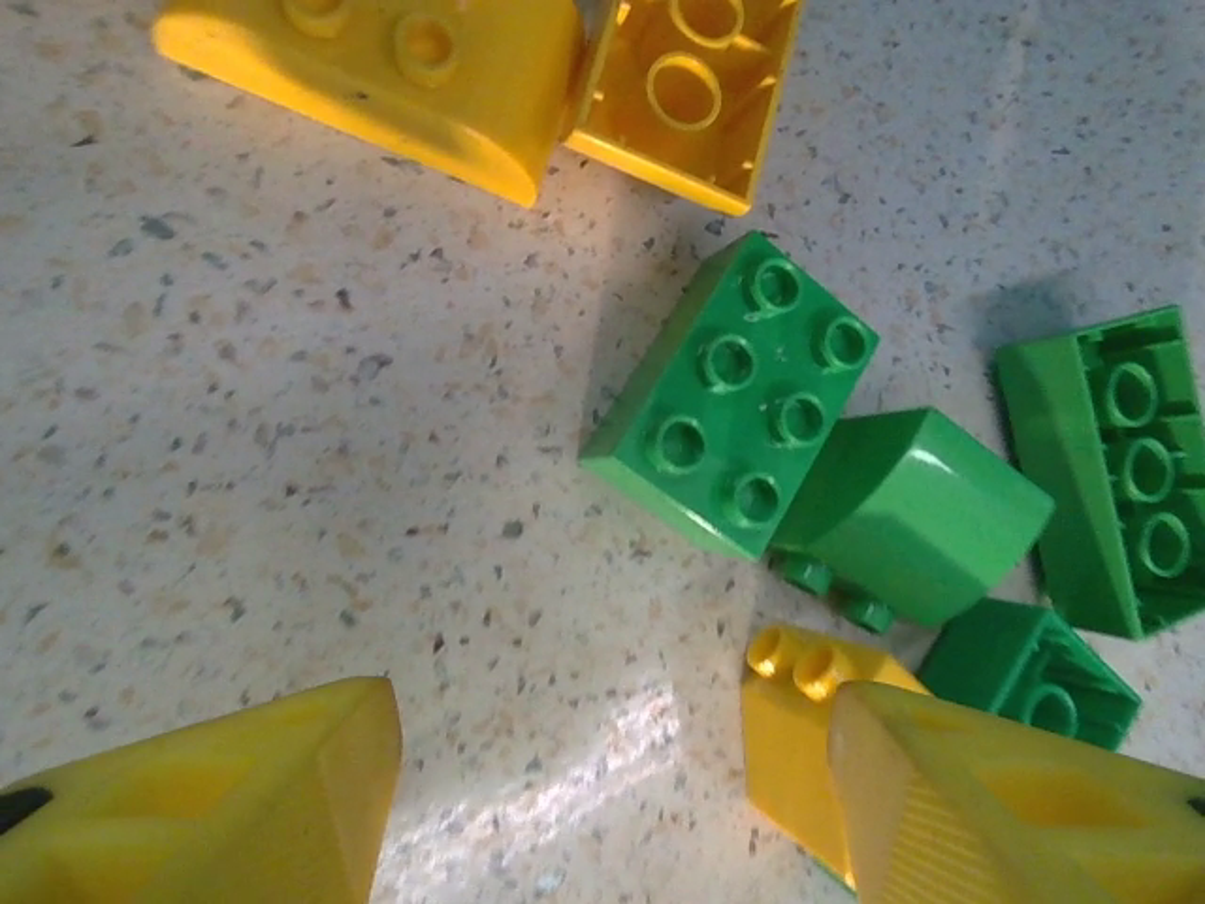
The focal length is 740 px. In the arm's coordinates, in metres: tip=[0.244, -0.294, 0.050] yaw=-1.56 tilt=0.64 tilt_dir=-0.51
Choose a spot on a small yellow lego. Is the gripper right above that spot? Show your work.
Small yellow lego: pixel (810, 724)
Spot straight below the gripper: (537, 659)
Offset right in the picture ≈ 0.041 m
Offset up in the picture ≈ -0.008 m
Picture right, in the arm's axes = (cos(yaw), sin(yaw)) = (cos(-1.56), sin(-1.56)) = (0.011, -1.000)
Picture up, in the arm's axes = (-sin(yaw), cos(yaw)) = (1.000, 0.011)
Move = offset right × picture right + offset up × picture up = 0.041 × (0.011, -1.000) + (-0.008) × (1.000, 0.011) = (-0.008, -0.041) m
Target = tip + move = (0.244, -0.294) + (-0.008, -0.041) = (0.236, -0.335) m
Length of the move = √((-0.008)² + (-0.041)²) = 0.042 m
Lined up (within 0.02 m)? 0.042 ≥ 0.02, so no
